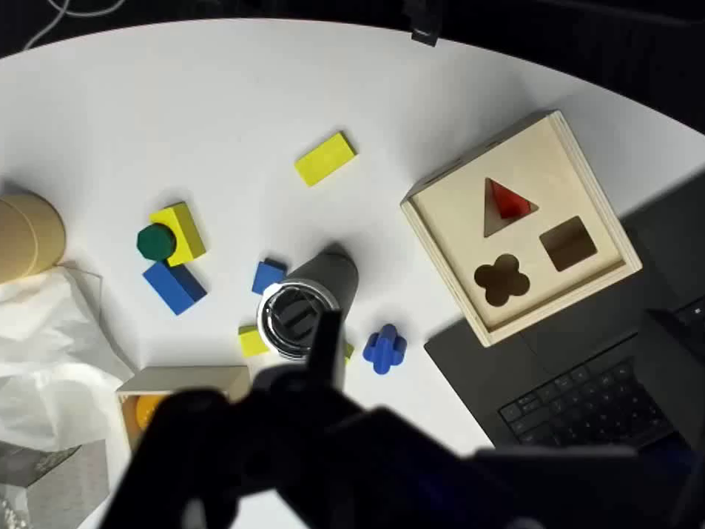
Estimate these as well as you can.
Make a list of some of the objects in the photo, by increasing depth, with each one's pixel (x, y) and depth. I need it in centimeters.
- red triangular block: [509, 204], 44.8 cm
- wooden shape sorter box: [504, 276], 46.0 cm
- silver metal cup: [289, 309], 46.9 cm
- yellow block: [336, 151], 54.9 cm
- blue flower-shaped block: [385, 349], 56.8 cm
- green block: [156, 242], 57.5 cm
- yellow block: [189, 246], 58.3 cm
- blue block: [268, 273], 59.4 cm
- blue block: [180, 290], 59.6 cm
- open cardboard box: [234, 382], 60.8 cm
- yellow block: [251, 341], 61.9 cm

